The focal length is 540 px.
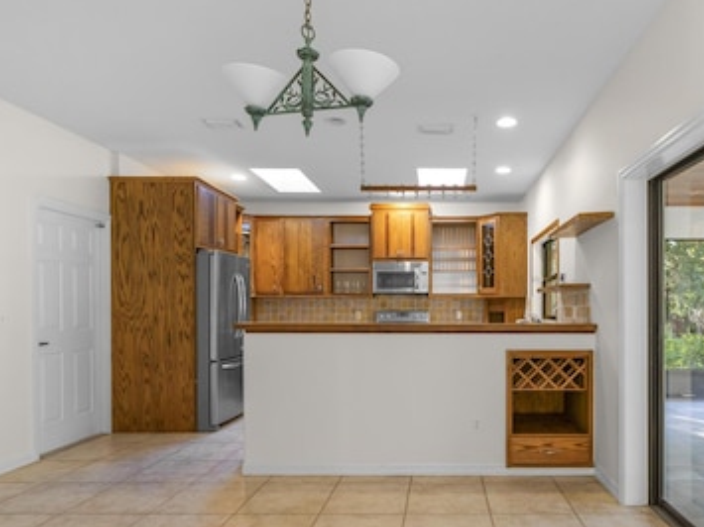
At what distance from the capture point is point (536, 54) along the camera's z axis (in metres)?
3.26

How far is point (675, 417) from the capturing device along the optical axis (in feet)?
8.85

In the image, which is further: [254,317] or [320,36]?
[254,317]

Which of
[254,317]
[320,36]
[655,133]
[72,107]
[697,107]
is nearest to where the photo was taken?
[697,107]

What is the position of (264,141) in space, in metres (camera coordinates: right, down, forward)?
(-0.74, -1.10, 5.43)

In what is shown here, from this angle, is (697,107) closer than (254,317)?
Yes

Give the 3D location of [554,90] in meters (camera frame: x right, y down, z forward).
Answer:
(1.45, -1.22, 3.74)

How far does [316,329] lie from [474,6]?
7.65 feet

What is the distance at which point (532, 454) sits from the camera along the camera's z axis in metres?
3.62

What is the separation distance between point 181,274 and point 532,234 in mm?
4029

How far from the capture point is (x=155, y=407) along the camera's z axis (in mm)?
5633

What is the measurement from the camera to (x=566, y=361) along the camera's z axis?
144 inches

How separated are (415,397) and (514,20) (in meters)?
2.51

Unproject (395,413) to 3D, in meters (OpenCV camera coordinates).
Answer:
(0.34, 1.11, 3.88)

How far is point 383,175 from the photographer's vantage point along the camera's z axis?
6322 mm

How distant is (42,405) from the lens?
4.96 metres

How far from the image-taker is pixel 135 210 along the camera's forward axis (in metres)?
5.83

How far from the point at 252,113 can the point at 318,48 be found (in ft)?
3.09

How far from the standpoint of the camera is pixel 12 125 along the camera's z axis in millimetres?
4815

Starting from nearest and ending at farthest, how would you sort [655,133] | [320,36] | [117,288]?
[655,133] < [320,36] < [117,288]

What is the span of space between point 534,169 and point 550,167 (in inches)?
14.2

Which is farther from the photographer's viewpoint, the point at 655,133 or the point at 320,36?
the point at 320,36

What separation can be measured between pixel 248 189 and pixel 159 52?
3646mm
